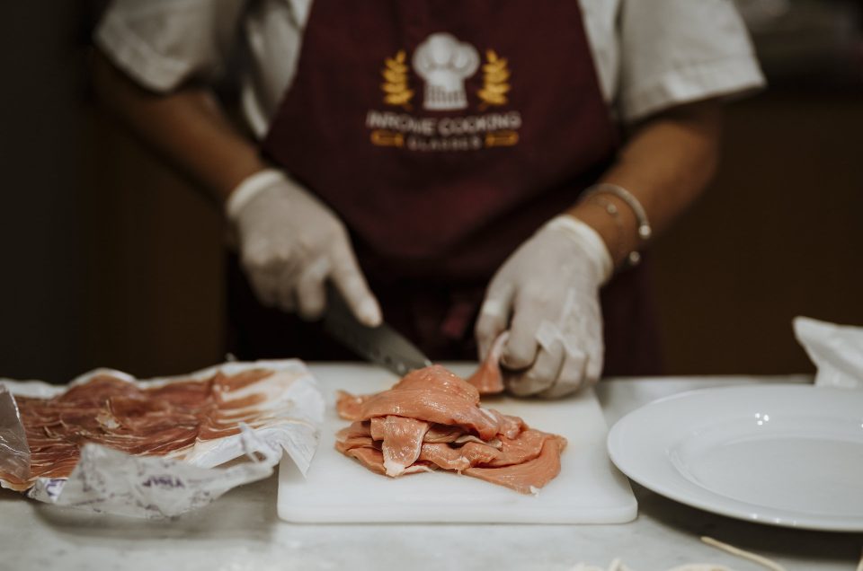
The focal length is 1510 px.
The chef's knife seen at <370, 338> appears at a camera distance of 4 ft.
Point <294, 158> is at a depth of 5 ft.
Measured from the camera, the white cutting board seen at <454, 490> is 3 ft away.
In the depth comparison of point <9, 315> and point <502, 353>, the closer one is point <502, 353>.
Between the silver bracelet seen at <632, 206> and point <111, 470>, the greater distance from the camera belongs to the silver bracelet seen at <632, 206>.
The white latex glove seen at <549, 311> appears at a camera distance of 4 ft.
